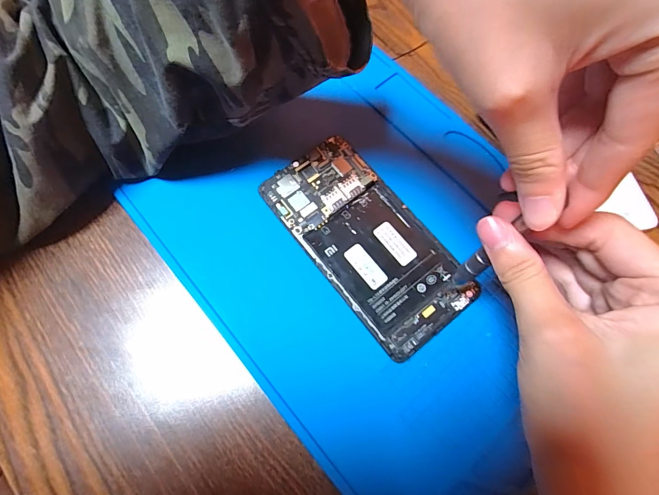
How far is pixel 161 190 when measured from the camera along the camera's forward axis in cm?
26.2

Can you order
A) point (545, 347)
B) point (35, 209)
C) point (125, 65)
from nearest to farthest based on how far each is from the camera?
point (545, 347), point (125, 65), point (35, 209)

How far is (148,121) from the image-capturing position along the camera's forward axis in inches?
8.40

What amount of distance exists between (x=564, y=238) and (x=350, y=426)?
14.7cm

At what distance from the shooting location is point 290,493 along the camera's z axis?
0.204 meters

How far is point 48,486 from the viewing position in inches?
8.02

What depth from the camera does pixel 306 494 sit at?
204 millimetres

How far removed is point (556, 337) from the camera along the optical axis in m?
0.134

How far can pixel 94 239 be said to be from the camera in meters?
0.252

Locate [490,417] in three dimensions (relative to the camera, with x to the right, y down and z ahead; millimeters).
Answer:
(92, 97, 213)

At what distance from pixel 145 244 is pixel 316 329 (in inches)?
5.12

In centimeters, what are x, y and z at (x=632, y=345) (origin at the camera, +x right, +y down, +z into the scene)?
(10.6, 3.4, 13.0)

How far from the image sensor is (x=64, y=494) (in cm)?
20.2

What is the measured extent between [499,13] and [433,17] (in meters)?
0.018

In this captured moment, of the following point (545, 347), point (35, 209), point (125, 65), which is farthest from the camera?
point (35, 209)

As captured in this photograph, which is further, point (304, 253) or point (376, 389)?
point (304, 253)

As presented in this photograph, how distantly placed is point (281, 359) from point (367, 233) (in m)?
0.097

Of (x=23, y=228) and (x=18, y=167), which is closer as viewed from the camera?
(x=18, y=167)

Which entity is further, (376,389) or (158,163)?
(158,163)

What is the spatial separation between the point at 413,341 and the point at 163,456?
157 millimetres

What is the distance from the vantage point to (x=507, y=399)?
0.709 ft

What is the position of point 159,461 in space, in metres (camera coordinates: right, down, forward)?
(-0.095, 0.119, 0.208)

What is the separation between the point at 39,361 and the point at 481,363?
26.8cm
